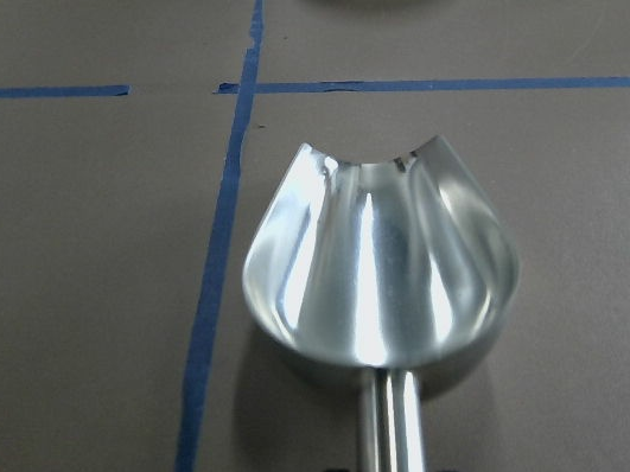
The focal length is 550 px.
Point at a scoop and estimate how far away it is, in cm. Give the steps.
Pixel: (381, 273)
Endpoints: (251, 245), (484, 352)
Size in the image = sqrt((484 - 251)**2 + (352 - 245)**2) = 256 px
Real size ~ 10.2 cm
Depth = focal length * real size / size in the image = 550 * 10.2 / 256 = 21.9 cm
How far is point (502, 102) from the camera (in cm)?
32.9
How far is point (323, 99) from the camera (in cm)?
33.3
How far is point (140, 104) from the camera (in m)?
0.33
